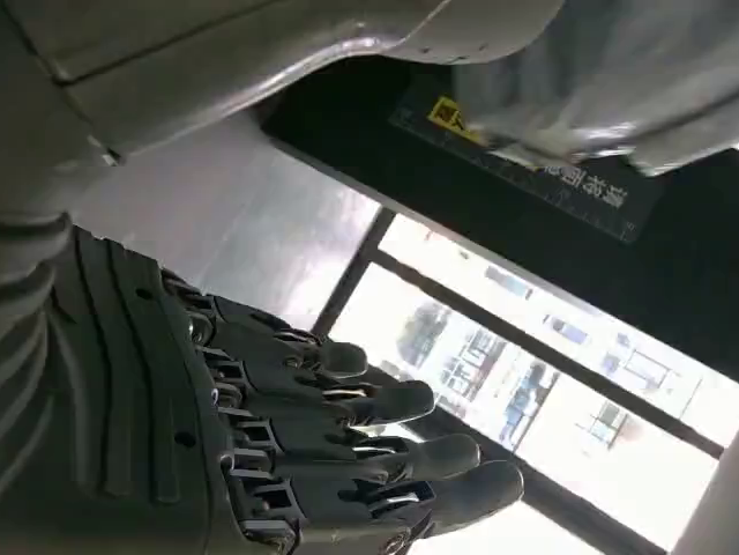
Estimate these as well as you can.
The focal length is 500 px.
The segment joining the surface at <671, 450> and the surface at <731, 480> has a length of 0.30 metres.
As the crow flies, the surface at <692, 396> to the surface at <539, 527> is 1.04 metres.
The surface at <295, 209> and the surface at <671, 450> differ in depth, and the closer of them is the surface at <295, 209>.
